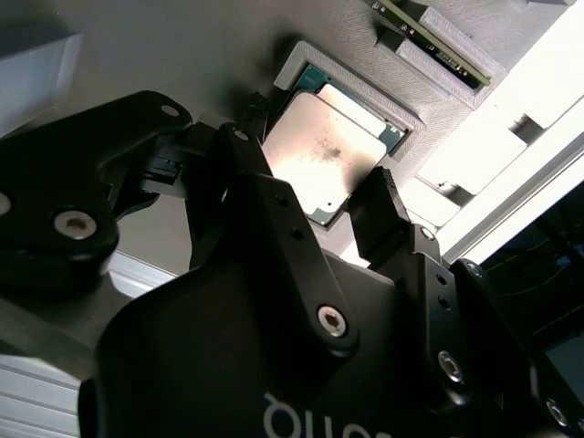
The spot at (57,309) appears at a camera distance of 61 millimeters.
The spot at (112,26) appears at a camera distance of 128 millimeters.
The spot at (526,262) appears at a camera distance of 1261 millimeters.
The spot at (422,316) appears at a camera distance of 86 millimeters.
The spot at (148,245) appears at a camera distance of 186 millimeters.
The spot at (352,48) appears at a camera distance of 132 millimeters.
